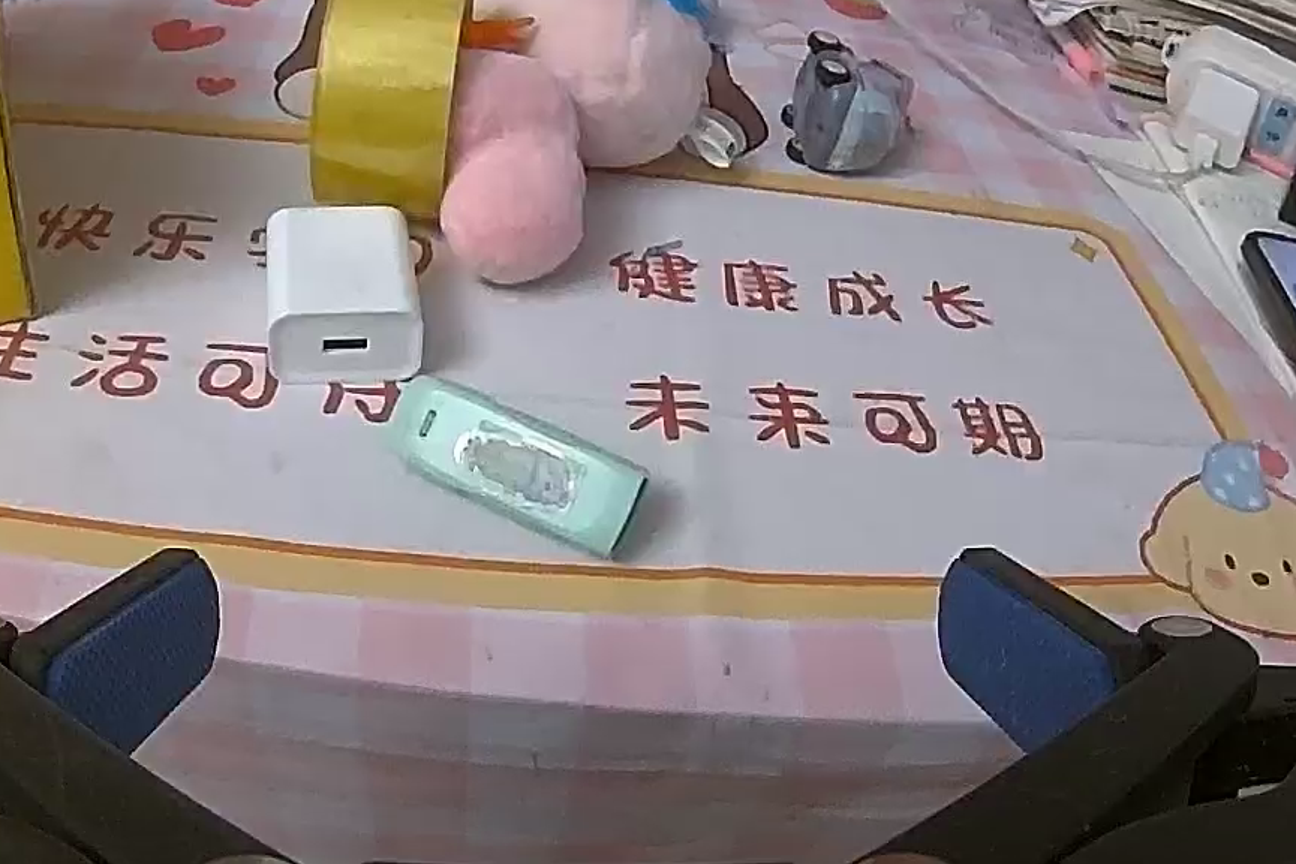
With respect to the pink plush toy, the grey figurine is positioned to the right in the frame.
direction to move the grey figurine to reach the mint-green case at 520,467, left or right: left
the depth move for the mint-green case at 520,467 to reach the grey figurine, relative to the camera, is farther
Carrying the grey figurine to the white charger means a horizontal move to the left in the frame.
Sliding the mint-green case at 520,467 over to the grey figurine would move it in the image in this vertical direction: up.
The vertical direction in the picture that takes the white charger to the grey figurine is up.
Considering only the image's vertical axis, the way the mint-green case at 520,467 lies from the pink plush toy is down.
